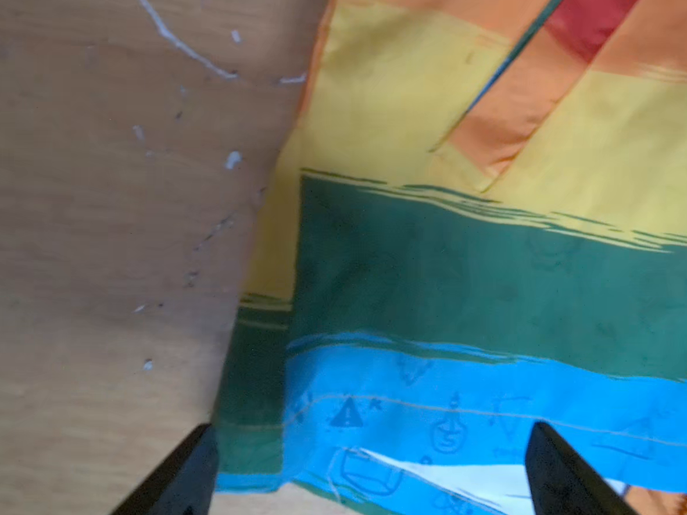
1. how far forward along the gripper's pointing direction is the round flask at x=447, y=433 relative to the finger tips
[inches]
1.5in.
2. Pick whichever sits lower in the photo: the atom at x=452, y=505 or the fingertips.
The atom at x=452, y=505.
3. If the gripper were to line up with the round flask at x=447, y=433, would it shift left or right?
Right.
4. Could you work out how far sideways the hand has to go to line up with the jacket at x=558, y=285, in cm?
Right: 7.6cm.
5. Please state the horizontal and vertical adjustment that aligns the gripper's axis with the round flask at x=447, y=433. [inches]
Right: 1.4in, then down: 2.0in.
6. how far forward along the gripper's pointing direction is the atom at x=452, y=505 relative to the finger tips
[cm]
2.9cm.
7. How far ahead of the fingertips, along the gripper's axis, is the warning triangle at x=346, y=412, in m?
0.038m.
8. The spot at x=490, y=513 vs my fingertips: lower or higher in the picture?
Lower.
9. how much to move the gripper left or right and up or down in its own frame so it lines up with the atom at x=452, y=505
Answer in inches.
Right: 1.6in, then down: 3.2in.
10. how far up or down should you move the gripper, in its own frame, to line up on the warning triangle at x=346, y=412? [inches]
Down: 1.6in.
